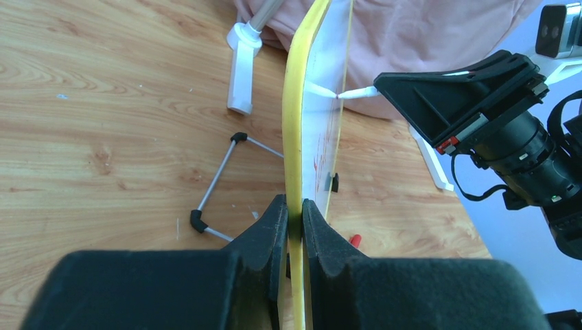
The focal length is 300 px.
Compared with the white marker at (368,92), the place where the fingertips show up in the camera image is lower.
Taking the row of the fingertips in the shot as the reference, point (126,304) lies below it.
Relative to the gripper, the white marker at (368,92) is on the right.
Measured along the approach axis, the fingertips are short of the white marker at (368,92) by 16.0 cm.
